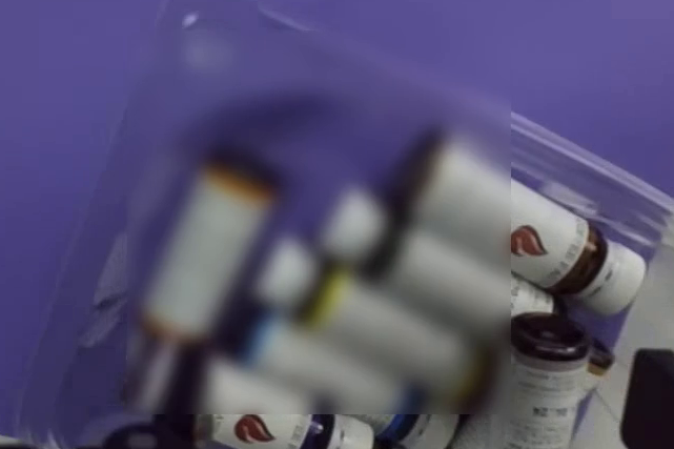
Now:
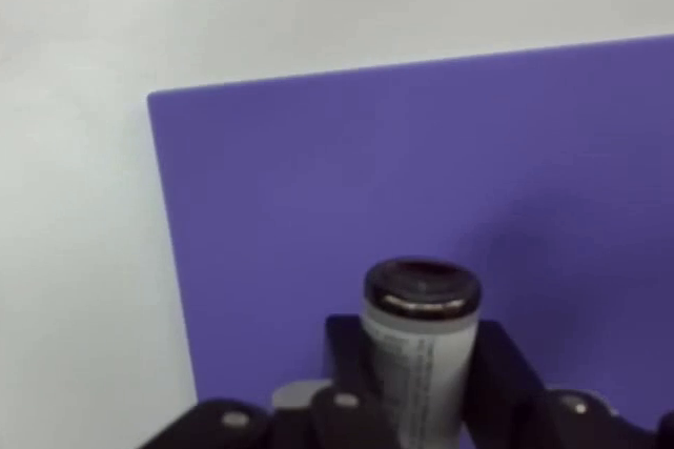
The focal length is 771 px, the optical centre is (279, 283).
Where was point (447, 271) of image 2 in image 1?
moved
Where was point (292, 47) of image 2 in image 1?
out of view
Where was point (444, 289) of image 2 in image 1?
moved
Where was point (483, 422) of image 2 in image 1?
on the gripper
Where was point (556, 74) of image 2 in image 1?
out of view
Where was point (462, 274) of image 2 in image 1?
moved
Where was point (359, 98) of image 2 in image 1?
out of view
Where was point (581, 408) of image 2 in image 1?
on the gripper
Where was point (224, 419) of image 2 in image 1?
on the gripper
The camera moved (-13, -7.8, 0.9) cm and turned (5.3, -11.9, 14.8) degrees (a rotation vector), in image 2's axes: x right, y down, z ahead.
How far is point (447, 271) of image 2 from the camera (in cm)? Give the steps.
Same point in image 1: it moved, so can't triangulate
Depth ≈ 16.1 cm
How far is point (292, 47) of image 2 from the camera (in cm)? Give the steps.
Same point in image 1: out of view, so can't triangulate
Depth ≈ 22.3 cm
